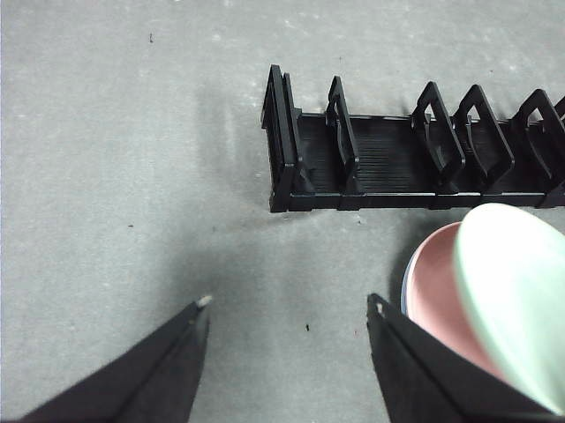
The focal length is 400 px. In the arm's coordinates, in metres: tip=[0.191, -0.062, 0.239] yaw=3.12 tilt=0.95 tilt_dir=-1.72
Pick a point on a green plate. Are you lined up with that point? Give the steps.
Green plate: at (516, 300)
Where the gripper would land if lowered straight down: (240, 408)
Offset right in the picture ≈ 0.203 m
Offset up in the picture ≈ 0.069 m
Picture right, in the arm's axes = (cos(yaw), sin(yaw)) = (cos(3.12), sin(3.12)) = (-1.000, 0.022)
Picture up, in the arm's axes = (-sin(yaw), cos(yaw)) = (-0.022, -1.000)
Move = offset right × picture right + offset up × picture up = 0.203 × (-1.000, 0.022) + 0.069 × (-0.022, -1.000) = (-0.205, -0.065) m
Goal = tip + move = (0.191, -0.062) + (-0.205, -0.065) = (-0.014, -0.127) m
Distance to move = √((-0.205)² + (-0.065)²) = 0.215 m
Lined up (within 0.02 m)? 0.215 ≥ 0.02, so no
